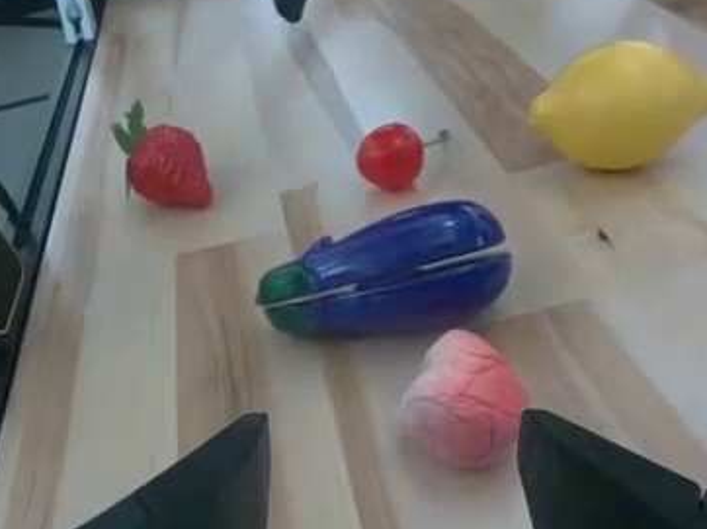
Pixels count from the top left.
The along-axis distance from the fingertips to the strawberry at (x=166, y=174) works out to 15.9 cm.
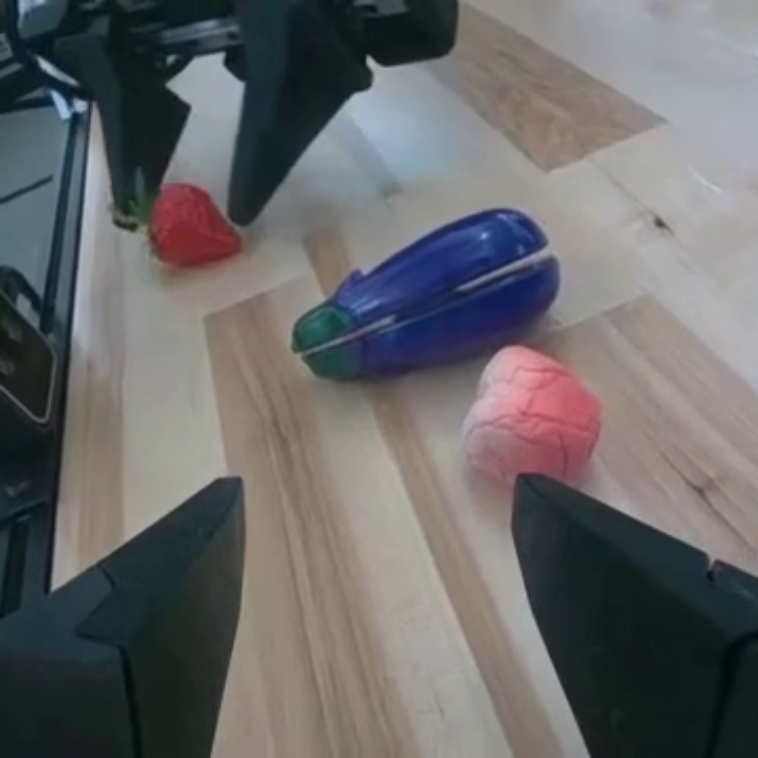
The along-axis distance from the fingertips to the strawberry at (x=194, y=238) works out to 16.6 cm.
